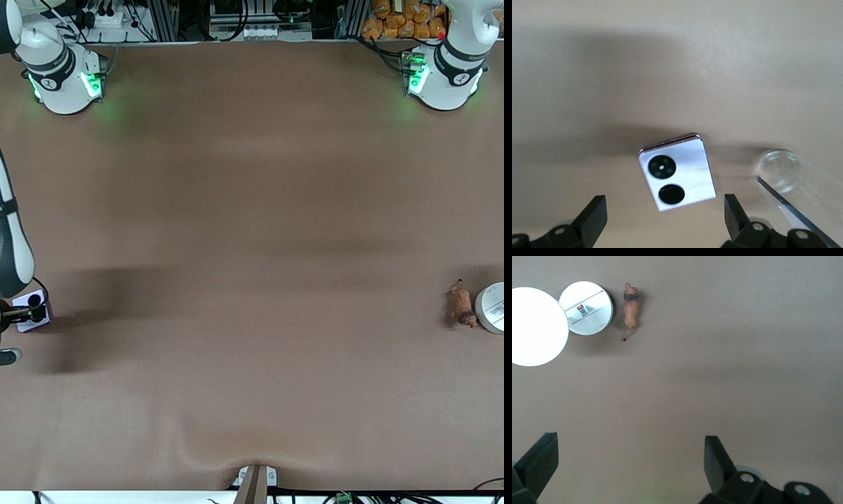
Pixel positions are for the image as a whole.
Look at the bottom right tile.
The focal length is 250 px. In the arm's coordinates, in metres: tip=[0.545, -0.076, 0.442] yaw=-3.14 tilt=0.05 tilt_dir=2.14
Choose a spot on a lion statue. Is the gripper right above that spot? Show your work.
Lion statue: at (631, 311)
Spot straight below the gripper: (638, 357)
Offset right in the image ≈ -0.014 m
Offset up in the image ≈ 0.110 m
Image right, in the arm's axes = (cos(yaw), sin(yaw)) = (cos(-3.14), sin(-3.14)) = (-1.000, -0.002)
Image up, in the arm's axes = (-sin(yaw), cos(yaw)) = (0.002, -1.000)
Move = offset right · image right + offset up · image up = -0.014 · (-1.000, -0.002) + 0.110 · (0.002, -1.000) = (0.014, -0.110) m
Target = tip + move = (0.545, -0.076) + (0.014, -0.110) = (0.559, -0.186) m
Distance to move = √(0.014² + (-0.110)²) = 0.111 m
Lined up (within 0.02 m)? 0.111 ≥ 0.02, so no
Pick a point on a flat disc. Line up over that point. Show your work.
Flat disc: at (526, 327)
Spot straight below the gripper: (638, 357)
Offset right in the image ≈ -0.164 m
Offset up in the image ≈ 0.080 m
Image right, in the arm's axes = (cos(yaw), sin(yaw)) = (cos(-3.14), sin(-3.14)) = (-1.000, -0.002)
Image up, in the arm's axes = (-sin(yaw), cos(yaw)) = (0.002, -1.000)
Move = offset right · image right + offset up · image up = -0.164 · (-1.000, -0.002) + 0.080 · (0.002, -1.000) = (0.164, -0.080) m
Target = tip + move = (0.545, -0.076) + (0.164, -0.080) = (0.709, -0.156) m
Distance to move = √(0.164² + (-0.080)²) = 0.182 m
Lined up before moving (within 0.02 m)? 0.182 ≥ 0.02, so no
